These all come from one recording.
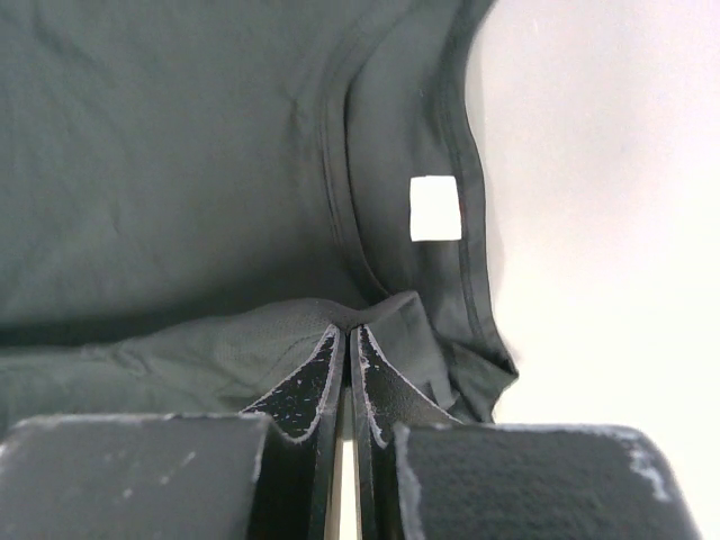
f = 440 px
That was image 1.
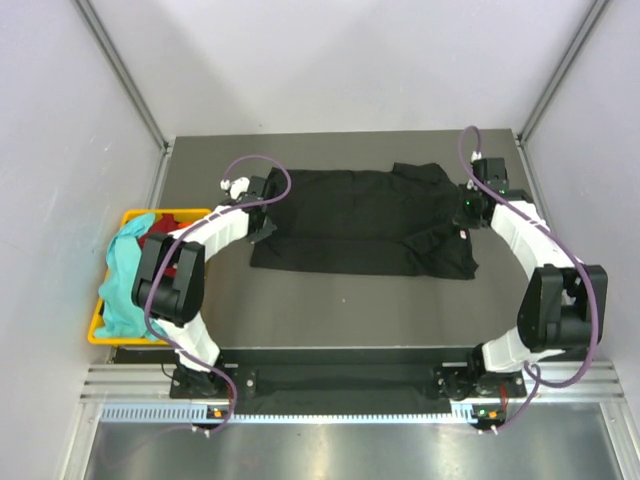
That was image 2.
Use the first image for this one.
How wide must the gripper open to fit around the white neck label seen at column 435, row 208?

Around 2.5 centimeters, I'd say.

